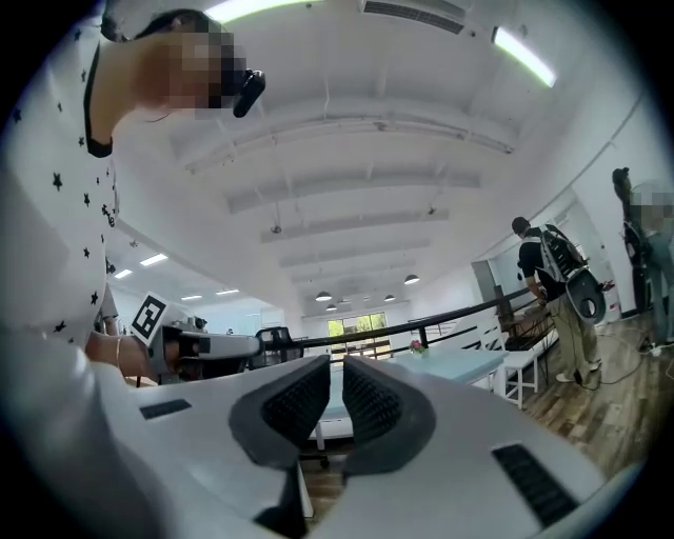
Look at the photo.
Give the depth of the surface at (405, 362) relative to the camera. 100 centimeters.
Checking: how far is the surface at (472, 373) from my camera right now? 53 centimeters.
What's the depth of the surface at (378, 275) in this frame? 696 centimeters.
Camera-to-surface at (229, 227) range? 299 centimeters.
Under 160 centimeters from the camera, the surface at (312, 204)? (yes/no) No.
